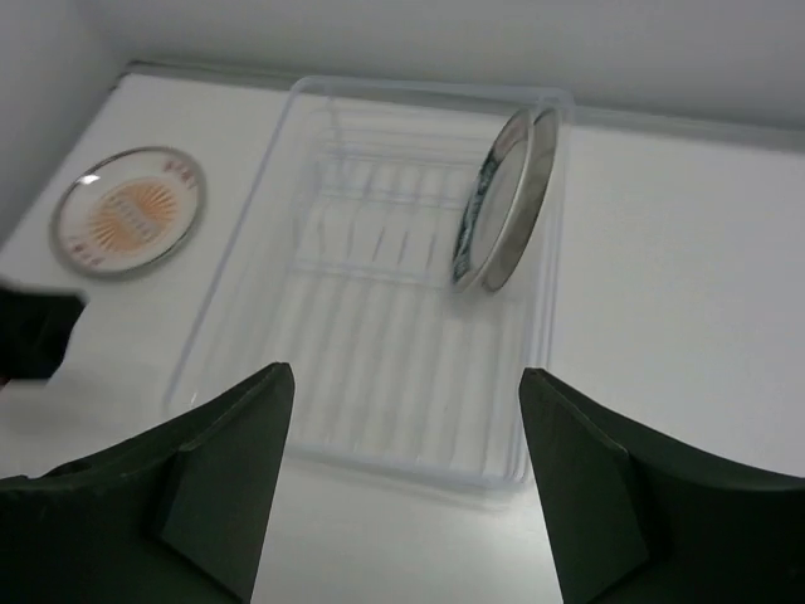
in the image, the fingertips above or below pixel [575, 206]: Below.
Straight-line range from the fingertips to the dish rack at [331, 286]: 42.3 centimetres.
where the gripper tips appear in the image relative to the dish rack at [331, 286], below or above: Below.
